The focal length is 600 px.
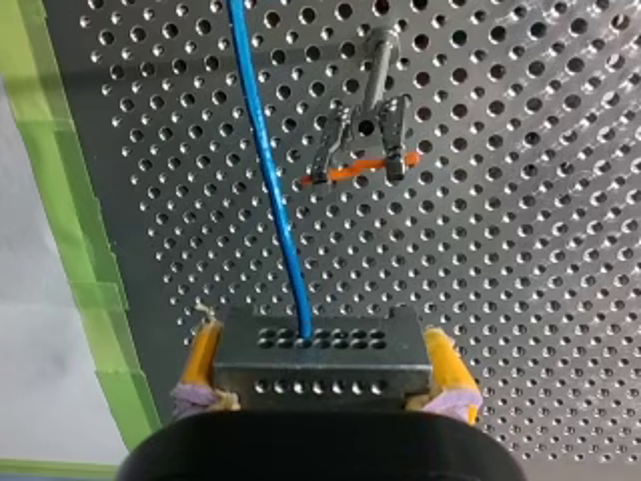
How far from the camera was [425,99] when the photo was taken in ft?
1.139

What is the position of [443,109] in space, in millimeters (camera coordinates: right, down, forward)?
(70, -75, 348)

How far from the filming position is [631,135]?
34.2 centimetres

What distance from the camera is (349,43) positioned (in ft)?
1.113

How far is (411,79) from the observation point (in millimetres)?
342

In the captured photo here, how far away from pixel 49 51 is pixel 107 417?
1.068 ft

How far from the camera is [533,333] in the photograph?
422 mm

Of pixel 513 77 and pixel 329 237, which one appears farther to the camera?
pixel 329 237

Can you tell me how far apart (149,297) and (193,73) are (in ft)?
0.591

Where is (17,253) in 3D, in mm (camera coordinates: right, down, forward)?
(-230, 10, 458)

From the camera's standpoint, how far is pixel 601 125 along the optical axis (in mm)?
341

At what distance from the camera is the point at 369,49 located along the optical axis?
33.6 centimetres

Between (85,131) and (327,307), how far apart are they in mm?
202

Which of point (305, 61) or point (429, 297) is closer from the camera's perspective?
point (305, 61)

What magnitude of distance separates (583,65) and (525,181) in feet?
0.233

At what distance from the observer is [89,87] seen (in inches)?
14.69

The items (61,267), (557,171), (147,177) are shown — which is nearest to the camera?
(557,171)

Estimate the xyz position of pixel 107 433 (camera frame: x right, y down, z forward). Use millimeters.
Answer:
(-197, 179, 553)

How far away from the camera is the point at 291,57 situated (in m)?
0.346

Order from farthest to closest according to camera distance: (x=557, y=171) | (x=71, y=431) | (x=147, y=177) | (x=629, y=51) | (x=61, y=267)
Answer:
(x=71, y=431) → (x=61, y=267) → (x=147, y=177) → (x=557, y=171) → (x=629, y=51)

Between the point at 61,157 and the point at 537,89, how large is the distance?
0.300 metres

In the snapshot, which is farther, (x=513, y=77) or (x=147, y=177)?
(x=147, y=177)

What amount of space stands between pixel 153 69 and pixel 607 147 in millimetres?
269
